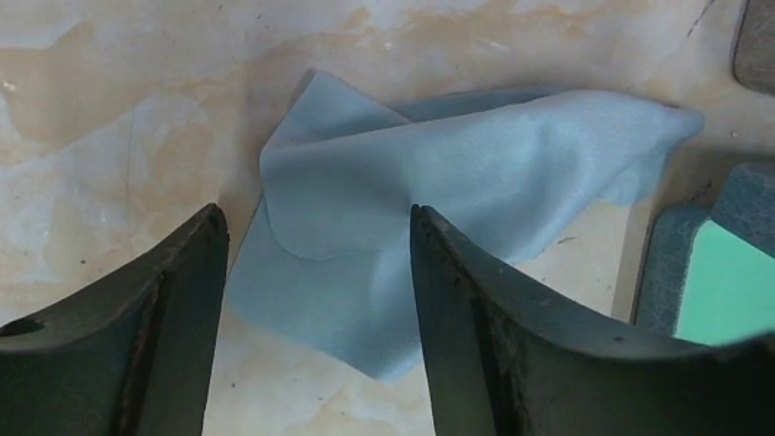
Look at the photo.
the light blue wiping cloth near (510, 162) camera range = 14 cm.
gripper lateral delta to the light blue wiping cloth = Right: 5 cm.
